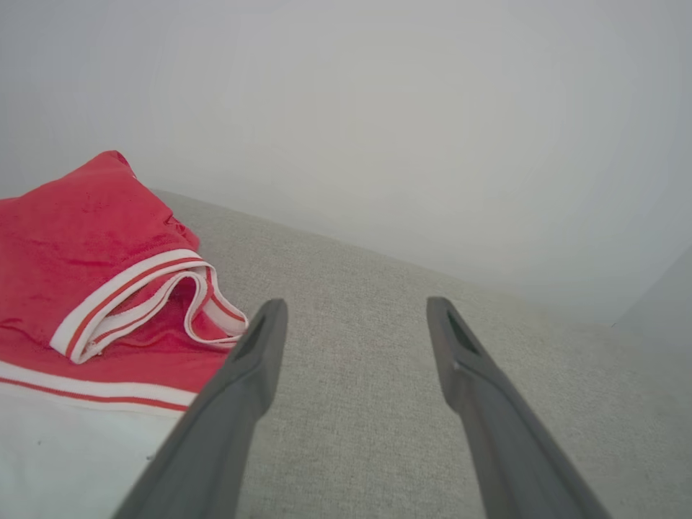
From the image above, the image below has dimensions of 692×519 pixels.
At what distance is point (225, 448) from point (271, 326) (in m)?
0.033

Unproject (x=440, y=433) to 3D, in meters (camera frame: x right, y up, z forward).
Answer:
(0.067, -0.124, 0.255)

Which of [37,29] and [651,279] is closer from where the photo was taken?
[37,29]

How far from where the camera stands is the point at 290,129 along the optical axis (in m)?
0.556

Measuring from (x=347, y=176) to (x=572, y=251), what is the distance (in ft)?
1.453

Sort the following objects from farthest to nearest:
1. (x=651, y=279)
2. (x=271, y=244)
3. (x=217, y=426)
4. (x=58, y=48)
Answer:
(x=651, y=279), (x=58, y=48), (x=271, y=244), (x=217, y=426)

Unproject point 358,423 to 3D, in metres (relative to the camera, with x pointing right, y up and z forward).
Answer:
(0.008, -0.111, 0.246)

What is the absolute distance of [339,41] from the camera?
0.484 meters

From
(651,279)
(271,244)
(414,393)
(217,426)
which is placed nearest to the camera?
(217,426)

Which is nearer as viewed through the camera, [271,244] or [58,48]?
[271,244]

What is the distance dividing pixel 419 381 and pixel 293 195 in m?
0.414

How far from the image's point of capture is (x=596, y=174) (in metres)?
0.572

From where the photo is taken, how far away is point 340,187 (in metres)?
0.603

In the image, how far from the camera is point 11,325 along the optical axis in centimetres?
21.0

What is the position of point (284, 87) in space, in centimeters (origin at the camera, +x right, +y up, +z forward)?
(-9.1, 25.3, 52.3)

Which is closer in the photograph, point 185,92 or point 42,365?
point 42,365

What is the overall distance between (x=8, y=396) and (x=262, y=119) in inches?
18.08

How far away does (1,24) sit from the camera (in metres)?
0.498

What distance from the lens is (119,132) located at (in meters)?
0.575

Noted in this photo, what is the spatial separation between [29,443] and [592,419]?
0.404 meters

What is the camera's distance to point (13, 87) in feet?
1.795

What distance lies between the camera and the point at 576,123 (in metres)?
0.530

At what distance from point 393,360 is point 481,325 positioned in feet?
0.427
